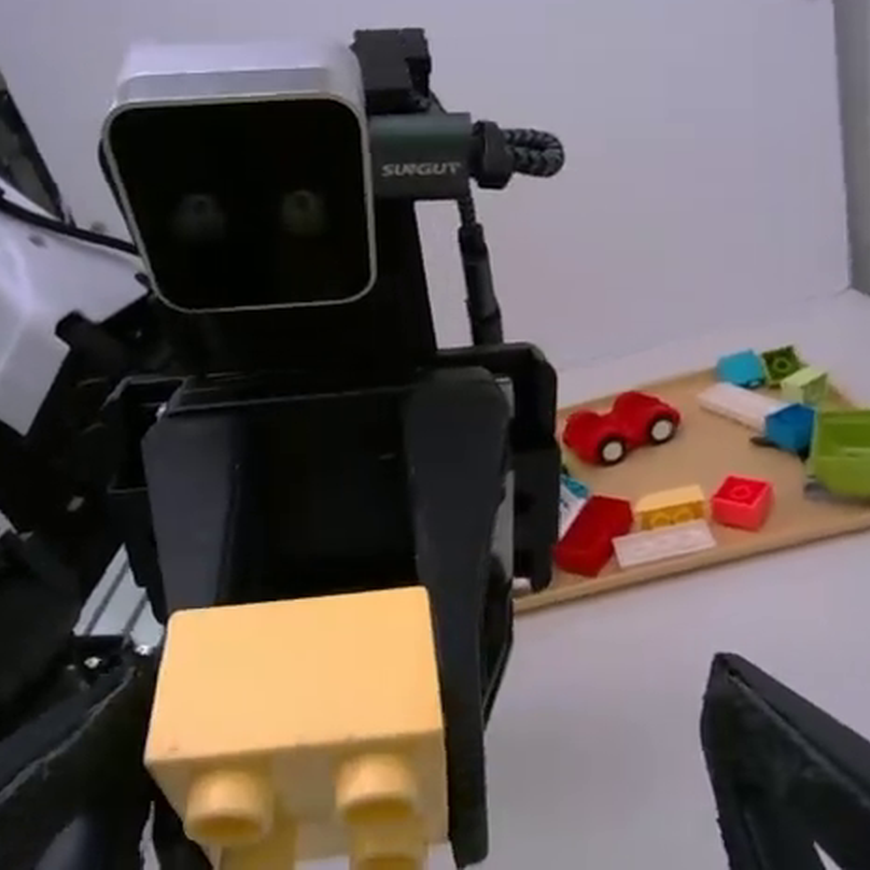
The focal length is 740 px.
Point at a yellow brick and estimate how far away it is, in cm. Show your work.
Pixel: (297, 674)
Edges: (150, 729), (443, 729)
Span in the image = 443 - 150 = 293 px
True span ≈ 3.2 cm
Depth = focal length · true span / span in the image = 740 · 3.2 / 293 = 8.1 cm
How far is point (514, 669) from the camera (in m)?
0.466
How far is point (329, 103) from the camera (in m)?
0.107
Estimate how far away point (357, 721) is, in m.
0.079
